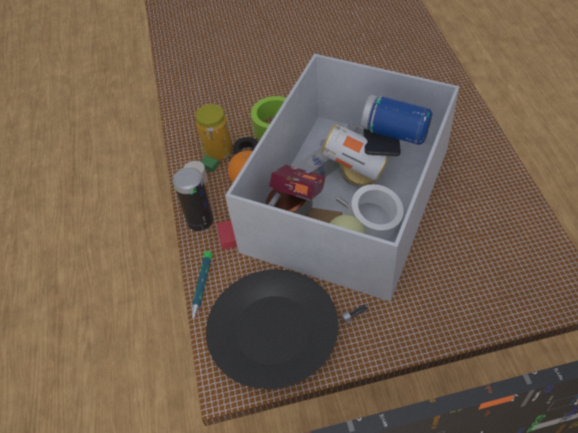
### Tell me the distance between the camera and the can at column 193, row 198.
[A] 112.6 cm [B] 28.4 cm [C] 56.6 cm
[A]

### Estimate the real-world distance between the bolt at column 351, row 314 and the jar at column 213, row 131.
[A] 46.9 cm [B] 88.1 cm [C] 165.7 cm
[A]

### Tell me the distance between the camera and the jar at column 213, row 131.
[A] 62.8 cm [B] 248.3 cm [C] 124.8 cm
[C]

### Estimate how far the spot at column 268, row 324 lies from the spot at column 260, row 196 in the physical scene.
[A] 47.6 cm [B] 25.0 cm [C] 172.2 cm [D] 90.5 cm
[B]

### Identify the one closer to the camera: the spot at column 179, row 318 or the bolt at column 351, row 314.
[A] the spot at column 179, row 318 [B] the bolt at column 351, row 314
[B]

### What's the depth to the spot at column 319, row 356?
[A] 101.3 cm [B] 69.7 cm
[A]

